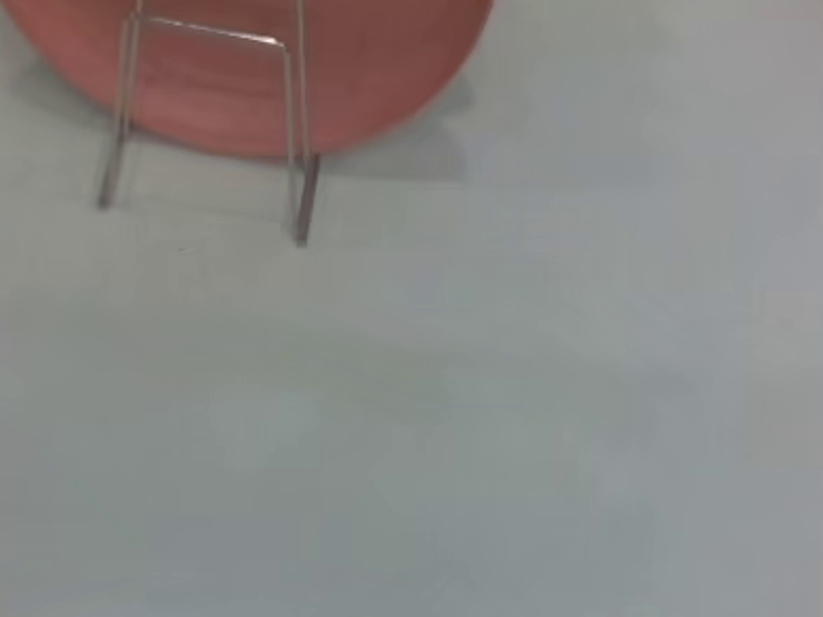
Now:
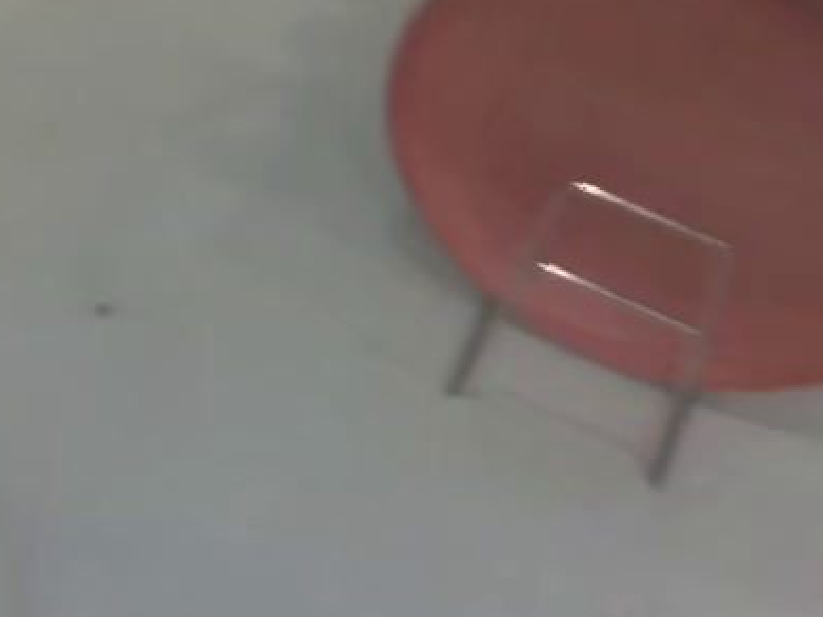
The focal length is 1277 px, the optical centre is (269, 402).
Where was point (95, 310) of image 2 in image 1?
out of view
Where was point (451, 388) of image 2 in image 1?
[100, 204]
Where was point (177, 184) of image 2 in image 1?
out of view
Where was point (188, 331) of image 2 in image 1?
out of view
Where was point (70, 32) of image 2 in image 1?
out of view
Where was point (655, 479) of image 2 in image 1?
[301, 237]
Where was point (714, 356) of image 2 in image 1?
[321, 117]
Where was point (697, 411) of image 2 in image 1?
[323, 178]
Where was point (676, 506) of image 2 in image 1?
[323, 256]
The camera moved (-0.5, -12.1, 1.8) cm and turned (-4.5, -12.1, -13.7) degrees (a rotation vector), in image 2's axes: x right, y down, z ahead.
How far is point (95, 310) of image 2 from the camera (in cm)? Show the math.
In image 1: out of view, so can't triangulate
Depth ~ 53.2 cm
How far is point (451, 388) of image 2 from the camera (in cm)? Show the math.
In image 1: (100, 204)
Lens distortion: small
Without the rotation = (100, 204) rotated by (4.5, 12.1, 13.7) degrees = (433, 98)
Parallax in y = 98 - 388 = -290 px
Pixels from centre = 98 - 402 = -304 px
Depth = (focal length * move down - pixels from centre * move ahead) / parallax = (1277 * (-12.1) - (-304) * 1.8) / (-290) = (-15451.7 - (-547.2)) / (-290) = -14904.5 / (-290) = 51.4 cm
